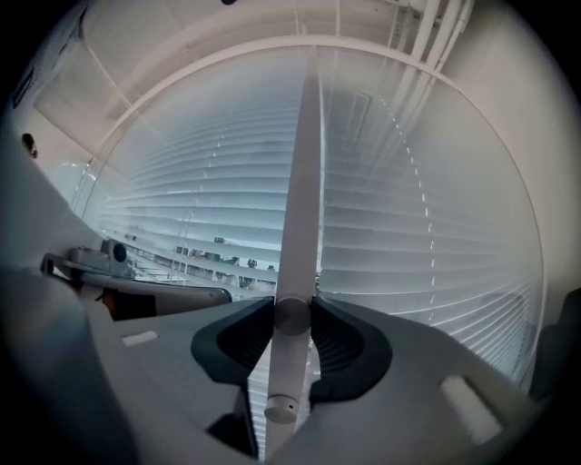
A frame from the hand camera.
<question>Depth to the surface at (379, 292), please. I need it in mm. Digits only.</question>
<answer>128</answer>
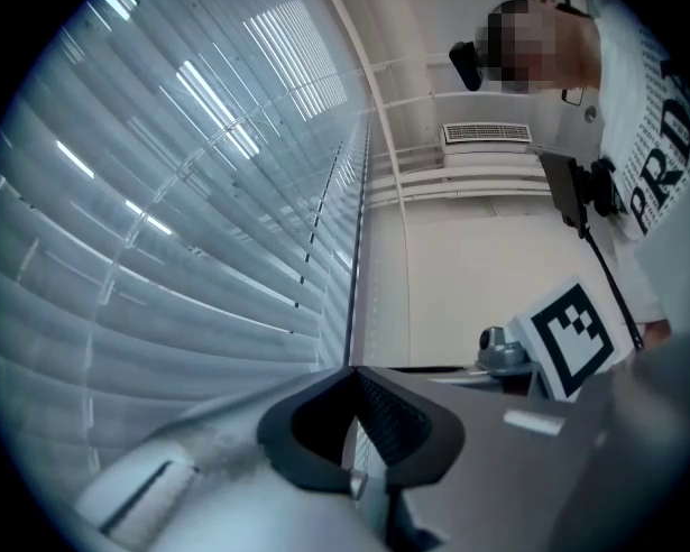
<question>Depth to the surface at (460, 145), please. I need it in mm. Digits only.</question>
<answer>1220</answer>
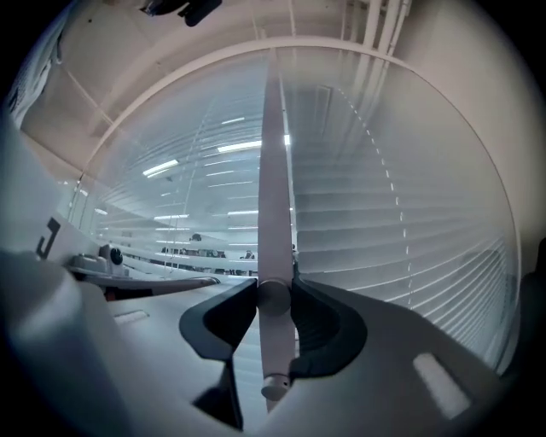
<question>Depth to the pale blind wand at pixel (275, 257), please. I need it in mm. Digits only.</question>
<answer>110</answer>
